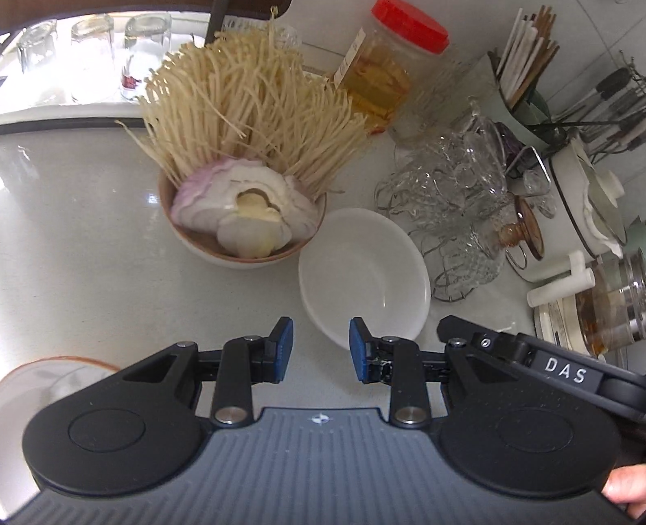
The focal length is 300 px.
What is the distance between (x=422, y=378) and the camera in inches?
2.99

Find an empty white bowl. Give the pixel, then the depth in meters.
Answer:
(365,275), 0.287 meters

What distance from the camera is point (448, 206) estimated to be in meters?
0.241

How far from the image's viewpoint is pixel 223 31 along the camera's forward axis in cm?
16.4

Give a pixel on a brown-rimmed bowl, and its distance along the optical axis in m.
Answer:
[237,255], 0.181 m

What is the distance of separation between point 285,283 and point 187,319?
0.283 feet

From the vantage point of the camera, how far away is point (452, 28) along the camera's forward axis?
28.1cm

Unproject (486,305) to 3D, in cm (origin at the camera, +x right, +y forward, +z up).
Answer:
(21.2, 35.5, -5.7)

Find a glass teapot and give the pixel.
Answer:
(612, 308)

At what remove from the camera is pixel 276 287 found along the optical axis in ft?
0.820

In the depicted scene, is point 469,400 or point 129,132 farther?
point 129,132

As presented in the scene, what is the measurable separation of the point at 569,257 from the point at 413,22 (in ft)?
1.168

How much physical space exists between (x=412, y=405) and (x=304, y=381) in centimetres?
18.2

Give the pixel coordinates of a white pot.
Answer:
(583, 194)

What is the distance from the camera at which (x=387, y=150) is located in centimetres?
37.0

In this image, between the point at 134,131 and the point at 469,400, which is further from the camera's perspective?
the point at 134,131

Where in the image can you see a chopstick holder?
[526, 67]

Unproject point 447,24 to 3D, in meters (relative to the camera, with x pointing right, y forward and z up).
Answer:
(0.159, 0.276, 0.301)

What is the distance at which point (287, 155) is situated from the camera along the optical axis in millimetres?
194

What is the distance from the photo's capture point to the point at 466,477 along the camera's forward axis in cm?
4.1

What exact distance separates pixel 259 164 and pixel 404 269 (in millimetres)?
163

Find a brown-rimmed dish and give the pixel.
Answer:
[46, 381]

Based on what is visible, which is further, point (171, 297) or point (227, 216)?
point (171, 297)
